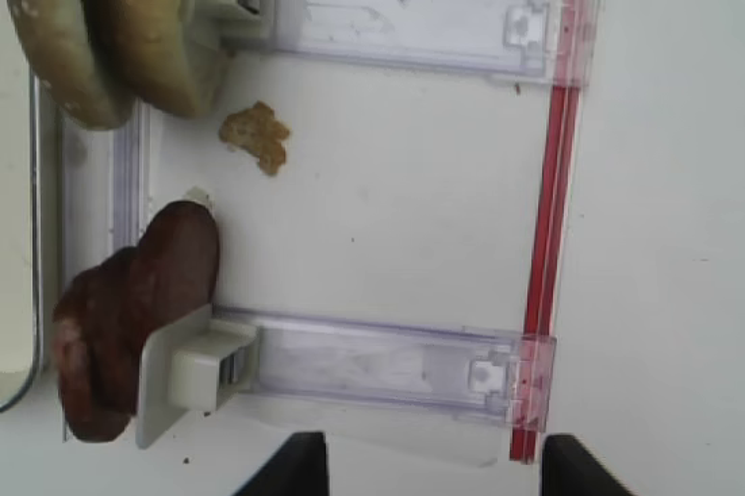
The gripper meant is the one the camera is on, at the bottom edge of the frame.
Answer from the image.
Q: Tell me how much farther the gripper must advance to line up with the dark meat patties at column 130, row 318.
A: 9.4 cm
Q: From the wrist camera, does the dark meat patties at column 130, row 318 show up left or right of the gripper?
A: left
